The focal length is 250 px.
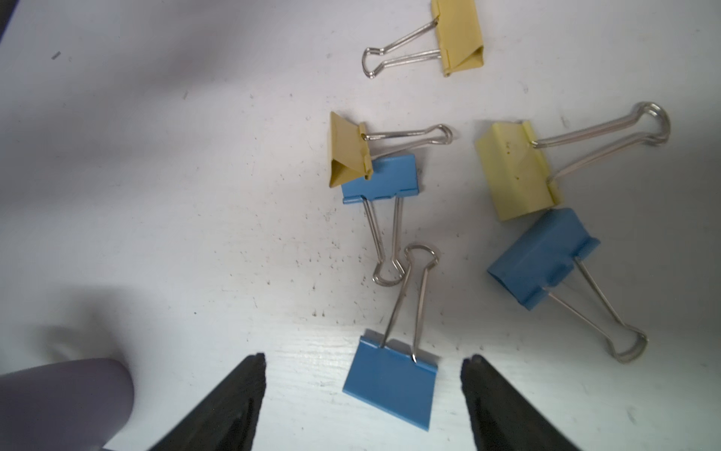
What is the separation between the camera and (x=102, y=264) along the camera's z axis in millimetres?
230

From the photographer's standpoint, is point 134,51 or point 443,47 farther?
point 134,51

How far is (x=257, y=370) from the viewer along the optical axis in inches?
3.56

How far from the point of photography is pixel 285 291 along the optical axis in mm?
186

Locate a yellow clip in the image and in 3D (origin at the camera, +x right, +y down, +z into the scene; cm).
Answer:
(349, 152), at (-0.7, -4.0, 15.2)

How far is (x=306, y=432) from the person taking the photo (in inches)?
6.82

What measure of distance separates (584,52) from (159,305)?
351 mm

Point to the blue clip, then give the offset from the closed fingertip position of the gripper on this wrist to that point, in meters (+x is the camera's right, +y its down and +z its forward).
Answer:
[390,385], offset (0.016, 0.037, 0.052)

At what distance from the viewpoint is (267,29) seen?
212 mm

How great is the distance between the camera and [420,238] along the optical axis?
168 millimetres

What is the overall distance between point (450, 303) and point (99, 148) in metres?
0.343

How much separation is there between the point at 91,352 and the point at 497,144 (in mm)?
359

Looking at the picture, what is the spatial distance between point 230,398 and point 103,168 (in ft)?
0.938

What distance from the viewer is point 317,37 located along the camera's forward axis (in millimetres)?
200

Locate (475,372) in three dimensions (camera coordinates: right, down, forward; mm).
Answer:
(38, 46, 84)

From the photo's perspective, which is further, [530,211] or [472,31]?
[472,31]

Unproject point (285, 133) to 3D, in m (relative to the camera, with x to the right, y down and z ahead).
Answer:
(-0.060, -0.066, 0.198)

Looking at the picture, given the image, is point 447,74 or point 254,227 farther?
point 254,227

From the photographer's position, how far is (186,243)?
0.692 feet
